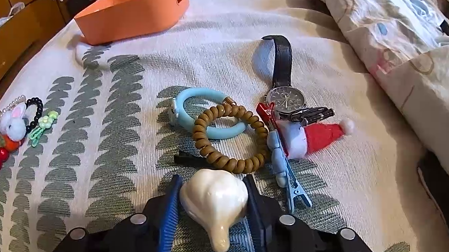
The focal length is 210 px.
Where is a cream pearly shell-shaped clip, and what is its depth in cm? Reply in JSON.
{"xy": [215, 202], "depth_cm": 9.1}
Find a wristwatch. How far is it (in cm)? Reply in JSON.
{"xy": [285, 100], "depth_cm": 18.0}
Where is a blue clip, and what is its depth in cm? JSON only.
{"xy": [285, 171], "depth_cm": 11.9}
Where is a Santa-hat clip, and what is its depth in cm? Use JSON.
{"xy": [316, 132], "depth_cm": 13.5}
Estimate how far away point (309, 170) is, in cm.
13.2
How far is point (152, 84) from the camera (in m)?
0.203
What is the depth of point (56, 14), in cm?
101.4
